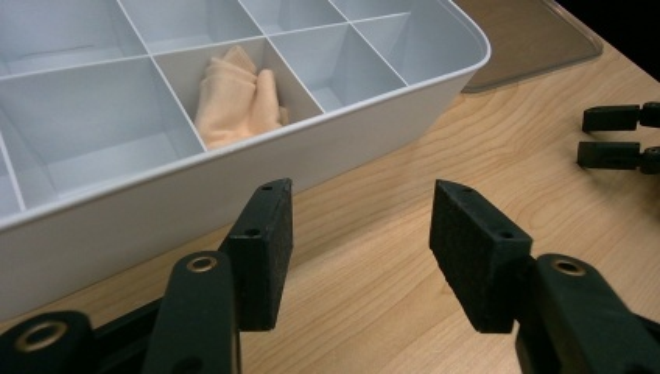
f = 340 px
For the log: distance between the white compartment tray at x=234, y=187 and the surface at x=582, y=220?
26.8 cm
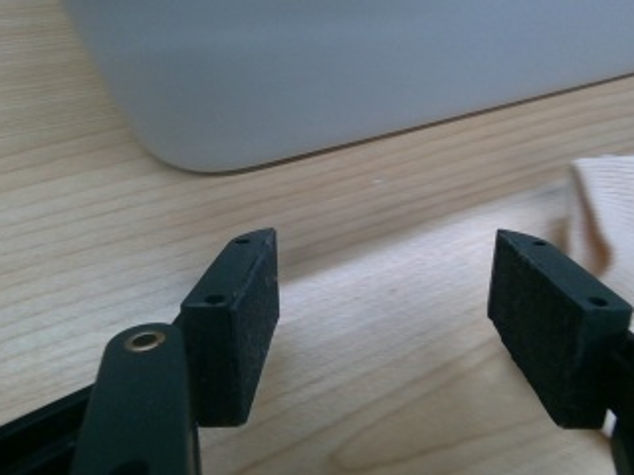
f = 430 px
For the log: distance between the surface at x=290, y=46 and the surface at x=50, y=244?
9.1 cm
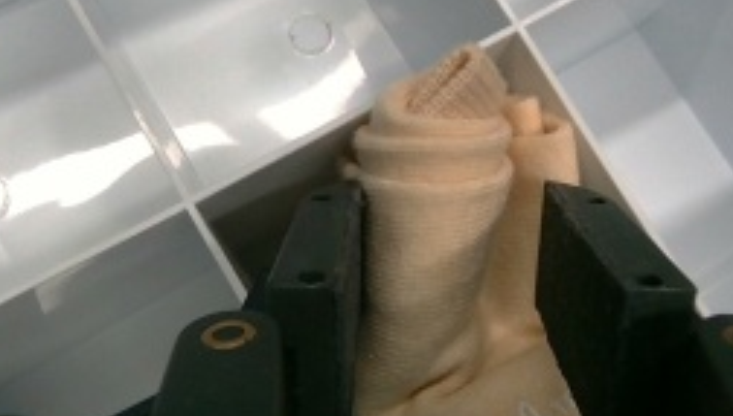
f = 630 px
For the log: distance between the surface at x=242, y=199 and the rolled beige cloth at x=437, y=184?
3.4 cm
